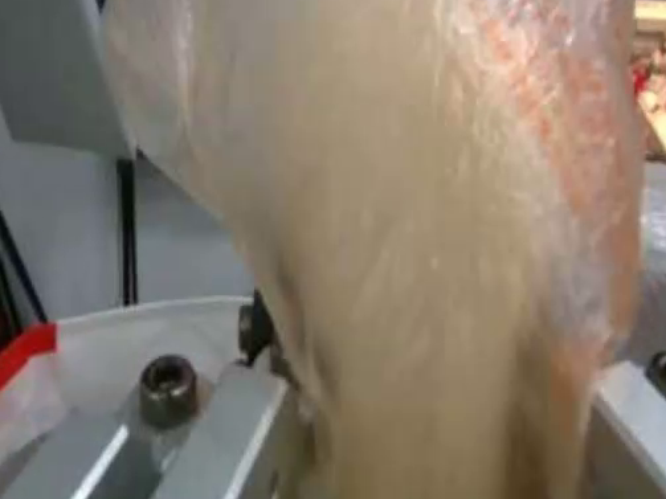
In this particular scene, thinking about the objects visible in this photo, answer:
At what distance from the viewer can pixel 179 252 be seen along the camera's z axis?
305.4cm

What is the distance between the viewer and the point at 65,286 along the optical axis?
2.931m

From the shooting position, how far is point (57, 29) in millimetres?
1477

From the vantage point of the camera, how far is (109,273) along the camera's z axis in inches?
118.06

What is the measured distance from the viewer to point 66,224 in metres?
2.882

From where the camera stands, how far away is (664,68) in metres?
1.200

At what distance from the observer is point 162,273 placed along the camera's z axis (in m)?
3.044

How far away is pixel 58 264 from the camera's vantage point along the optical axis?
114.17 inches
